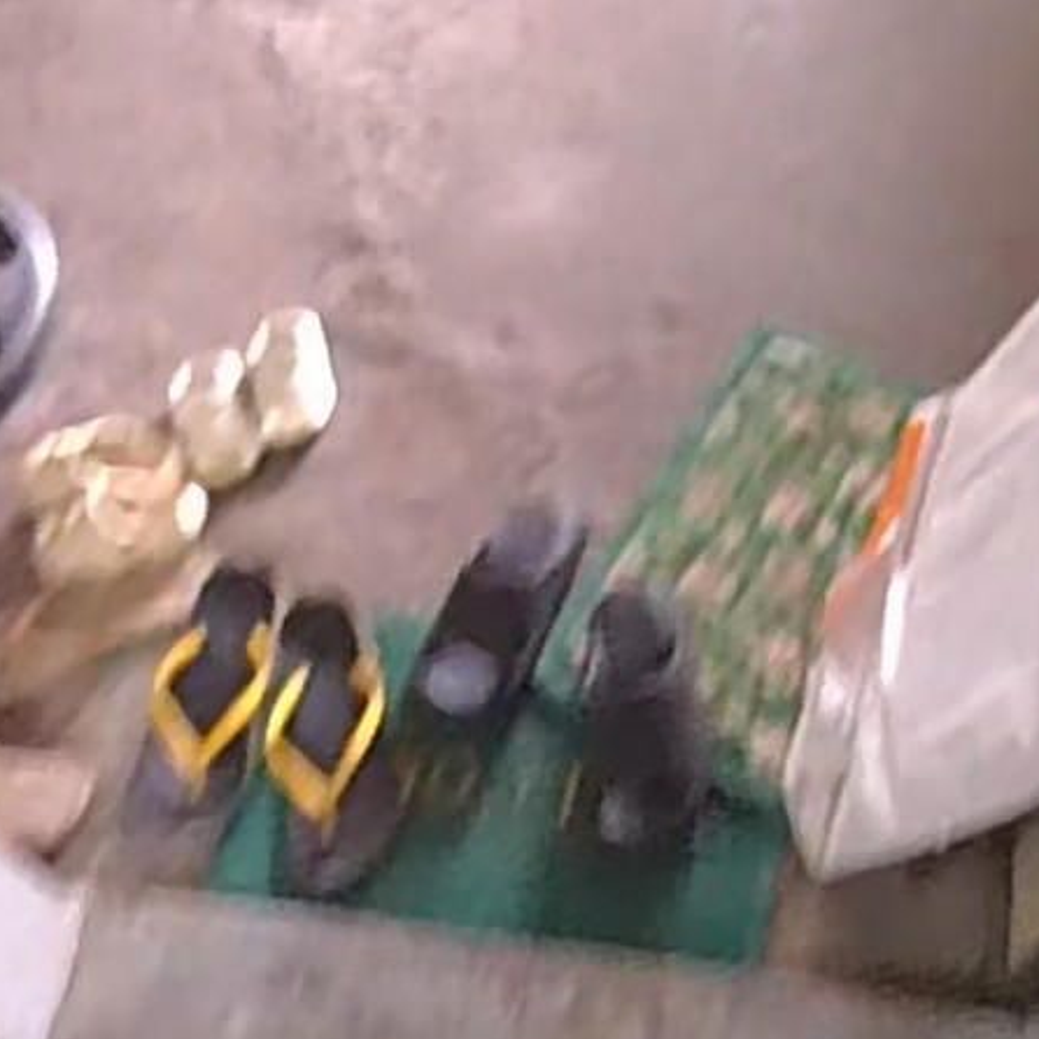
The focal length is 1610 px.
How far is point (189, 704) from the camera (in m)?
1.494
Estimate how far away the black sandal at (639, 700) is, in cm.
146.9
